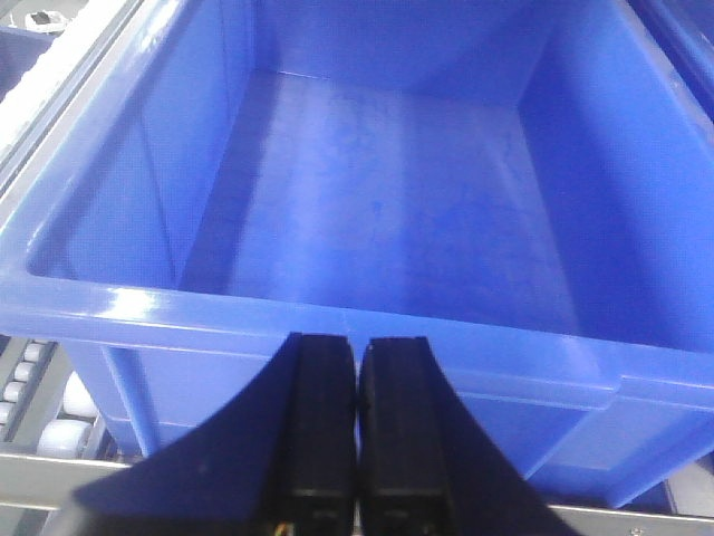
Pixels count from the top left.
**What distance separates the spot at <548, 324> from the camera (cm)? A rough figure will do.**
approximately 44 centimeters

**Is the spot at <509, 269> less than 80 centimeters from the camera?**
yes

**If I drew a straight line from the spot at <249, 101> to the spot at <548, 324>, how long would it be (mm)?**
approximately 368 millimeters

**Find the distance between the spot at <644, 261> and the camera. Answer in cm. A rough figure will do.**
approximately 37 centimeters

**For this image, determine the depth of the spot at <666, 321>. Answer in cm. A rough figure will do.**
approximately 34 centimeters

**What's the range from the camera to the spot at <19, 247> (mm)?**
approximately 212 millimeters

